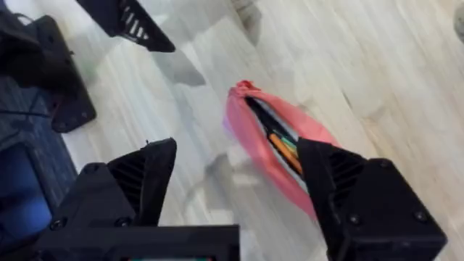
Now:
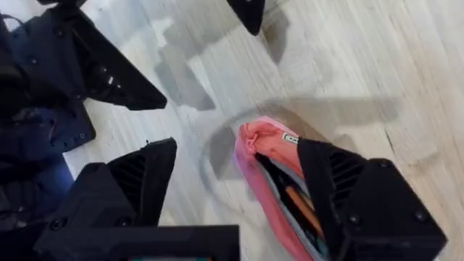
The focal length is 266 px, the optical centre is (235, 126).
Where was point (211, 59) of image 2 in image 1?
[201, 44]
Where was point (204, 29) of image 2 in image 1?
[195, 22]
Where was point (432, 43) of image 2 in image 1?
[367, 26]
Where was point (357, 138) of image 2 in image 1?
[322, 99]
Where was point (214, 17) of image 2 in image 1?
[202, 12]
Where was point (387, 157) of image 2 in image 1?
[347, 113]
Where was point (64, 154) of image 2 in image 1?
[63, 135]
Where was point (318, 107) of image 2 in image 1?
[289, 77]
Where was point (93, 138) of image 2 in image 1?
[93, 118]
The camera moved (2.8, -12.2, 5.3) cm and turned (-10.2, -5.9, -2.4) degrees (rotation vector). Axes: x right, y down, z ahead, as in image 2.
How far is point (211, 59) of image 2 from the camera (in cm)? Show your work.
Same point in image 1: (201, 44)
Lens distortion: small
Without the rotation = (201, 44) rotated by (10.2, 5.9, 2.4) degrees = (232, -12)
Parallax in y = -12 - 59 = -71 px
Pixels from centre = -12 - 126 = -138 px
Depth = (focal length × move down - pixels from centre × move ahead) / parallax = (266 × (-12.2) - (-138) × 5.3) / (-71) = (-3245.2 - (-731.4)) / (-71) = -2513.8 / (-71) = 35.4 cm
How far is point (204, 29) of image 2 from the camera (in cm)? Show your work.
Same point in image 1: (195, 22)
Lens distortion: small
Without the rotation = (195, 22) rotated by (10.2, 5.9, 2.4) degrees = (226, -37)
Parallax in y = -37 - 29 = -66 px
Pixels from centre = -37 - 126 = -163 px
Depth = (focal length × move down - pixels from centre × move ahead) / parallax = (266 × (-12.2) - (-163) × 5.3) / (-66) = (-3245.2 - (-863.9)) / (-66) = -2381.3 / (-66) = 36.1 cm
